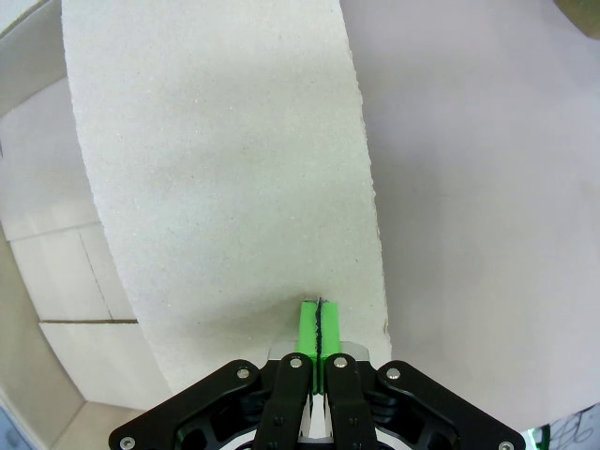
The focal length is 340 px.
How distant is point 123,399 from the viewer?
0.318 metres

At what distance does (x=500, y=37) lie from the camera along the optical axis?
0.559 ft

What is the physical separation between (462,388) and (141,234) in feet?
0.940

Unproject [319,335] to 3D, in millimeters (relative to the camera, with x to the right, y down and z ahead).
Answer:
(7, 37, 121)

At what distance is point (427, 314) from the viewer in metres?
0.241

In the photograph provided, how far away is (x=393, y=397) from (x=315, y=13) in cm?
13.6

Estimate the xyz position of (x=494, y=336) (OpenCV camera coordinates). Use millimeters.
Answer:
(160, 85, 242)

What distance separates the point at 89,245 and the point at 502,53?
1.145ft

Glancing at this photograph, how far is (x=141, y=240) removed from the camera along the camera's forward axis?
132mm

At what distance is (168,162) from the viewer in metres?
0.125

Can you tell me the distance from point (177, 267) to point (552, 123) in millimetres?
251

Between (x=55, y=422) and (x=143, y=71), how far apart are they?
39.3 centimetres

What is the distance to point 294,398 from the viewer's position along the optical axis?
3.34 inches

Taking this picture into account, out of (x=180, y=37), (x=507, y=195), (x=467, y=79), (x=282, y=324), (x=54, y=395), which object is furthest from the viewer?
(x=54, y=395)

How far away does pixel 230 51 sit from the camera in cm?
11.5

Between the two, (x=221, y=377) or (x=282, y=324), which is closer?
(x=221, y=377)

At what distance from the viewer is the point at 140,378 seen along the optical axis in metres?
0.299

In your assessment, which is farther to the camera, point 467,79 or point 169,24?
point 467,79

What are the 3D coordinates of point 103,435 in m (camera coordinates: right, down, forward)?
(-0.218, 0.222, 0.282)

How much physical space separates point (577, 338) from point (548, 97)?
222mm

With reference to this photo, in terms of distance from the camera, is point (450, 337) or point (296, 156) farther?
point (450, 337)

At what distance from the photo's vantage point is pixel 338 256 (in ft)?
0.462

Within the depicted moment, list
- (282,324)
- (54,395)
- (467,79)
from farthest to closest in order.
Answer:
1. (54,395)
2. (467,79)
3. (282,324)
